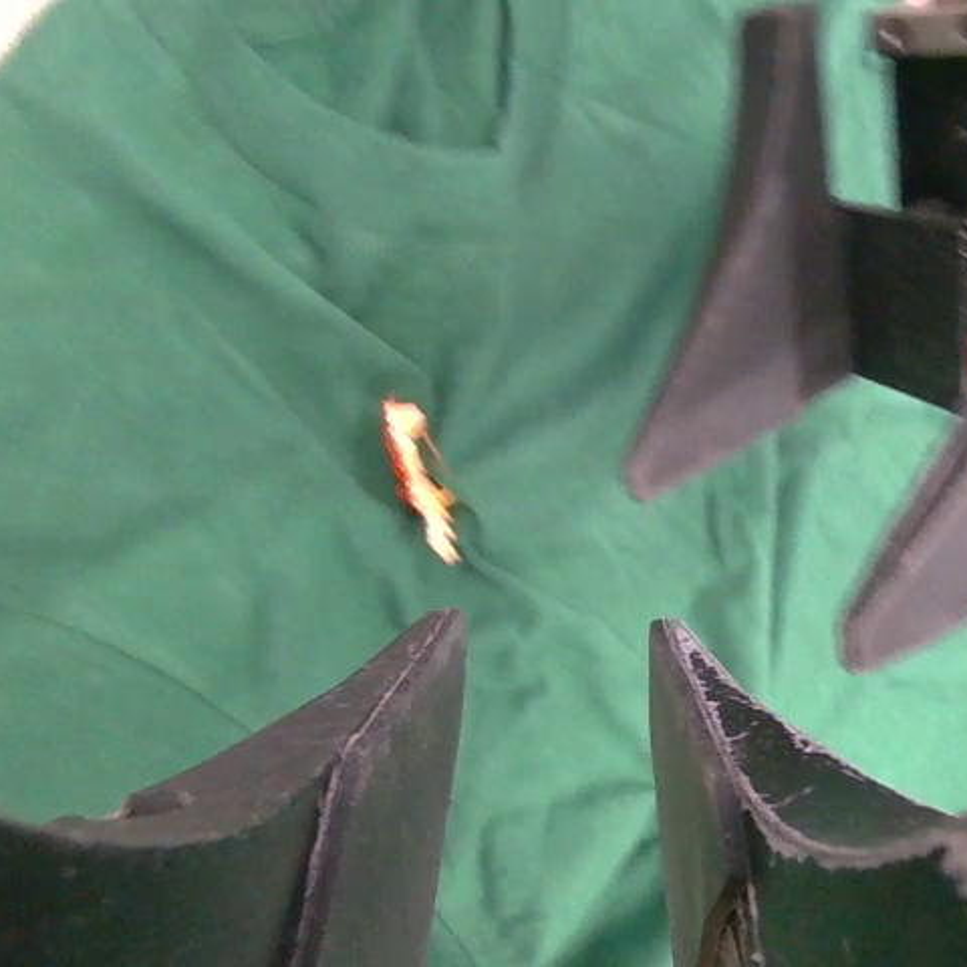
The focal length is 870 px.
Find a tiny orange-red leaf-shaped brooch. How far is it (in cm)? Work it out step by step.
Pixel: (426, 494)
Edge pixels: (397, 399), (448, 562)
Size in the image = sqrt((448 - 397)^2 + (562 - 399)^2) = 171 px
Actual size: about 5.0 cm
Distance = focal length * actual size / size in the image = 870 * 5.0 / 171 = 25.4 cm
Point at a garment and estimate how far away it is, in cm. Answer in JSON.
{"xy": [277, 212], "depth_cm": 23.0}
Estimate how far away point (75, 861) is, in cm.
4.1
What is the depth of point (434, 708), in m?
0.116
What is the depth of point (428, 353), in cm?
25.7
